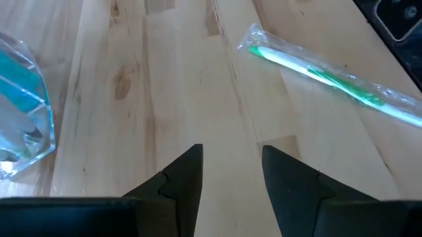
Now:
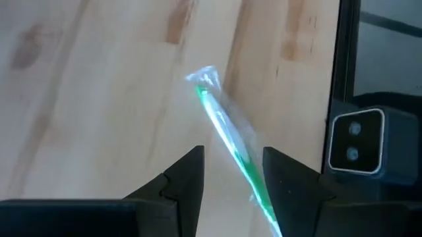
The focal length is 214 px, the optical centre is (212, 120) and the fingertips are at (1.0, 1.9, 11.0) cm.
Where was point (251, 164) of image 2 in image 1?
[327, 72]
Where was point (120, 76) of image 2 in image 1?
[190, 70]
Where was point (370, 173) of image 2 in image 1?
out of view
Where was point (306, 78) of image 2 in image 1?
[329, 5]
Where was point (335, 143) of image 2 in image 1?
[386, 17]
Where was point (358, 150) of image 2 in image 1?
[415, 6]
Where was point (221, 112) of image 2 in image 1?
[279, 53]
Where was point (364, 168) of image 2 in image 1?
out of view
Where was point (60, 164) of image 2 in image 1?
[177, 143]
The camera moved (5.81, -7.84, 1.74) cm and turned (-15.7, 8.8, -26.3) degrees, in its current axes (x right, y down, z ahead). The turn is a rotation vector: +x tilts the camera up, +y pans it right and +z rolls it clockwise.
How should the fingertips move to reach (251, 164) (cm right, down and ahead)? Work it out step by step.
In image 1: (327, 72)
Lens distortion: small
Without the rotation = (327, 72) rotated by (15.7, -8.8, 26.3) degrees = (316, 64)
Parallax in y = 64 − 164 = -100 px
Pixels from centre = 64 − 120 = -56 px
Depth = (focal length × move down − pixels from centre × move ahead) / parallax = (214 × (-7.84) − (-56) × 1.74) / (-100) = (-1677.76 − (-97.44)) / (-100) = -1580.32 / (-100) = 15.8 cm
Right of the camera = (x − centre x) × depth / focal length = (251 − 212) × 15.8 / 214 = 2.9 cm
Down from the camera = (y − centre y) × depth / focal length = (164 − 120) × 15.8 / 214 = 3.2 cm
Offset = (right, down, depth) − fingertips = (2.9, 3.2, 15.8) − (1.0, 1.9, 11.0) = (1.9, 1.3, 4.8) cm
If I closed now, would that point be between the fingertips? no
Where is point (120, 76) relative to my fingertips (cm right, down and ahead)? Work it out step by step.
In image 1: (190, 70)
Lens distortion: small
Without the rotation = (190, 70) rotated by (15.7, -8.8, 26.3) degrees = (195, -11)
Parallax in y = -11 − 76 = -87 px
Pixels from centre = -11 − 120 = -131 px
Depth = (focal length × move down − pixels from centre × move ahead) / parallax = (214 × (-7.84) − (-131) × 1.74) / (-87) = (-1677.76 − (-227.94)) / (-87) = -1449.82 / (-87) = 16.7 cm
Right of the camera = (x − centre x) × depth / focal length = (120 − 212) × 16.7 / 214 = -7.2 cm
Down from the camera = (y − centre y) × depth / focal length = (76 − 120) × 16.7 / 214 = -3.4 cm
Offset = (right, down, depth) − fingertips = (-7.2, -3.4, 16.7) − (1.0, 1.9, 11.0) = (-8.2, -5.3, 5.7) cm
If I closed now, would that point be between the fingertips? no
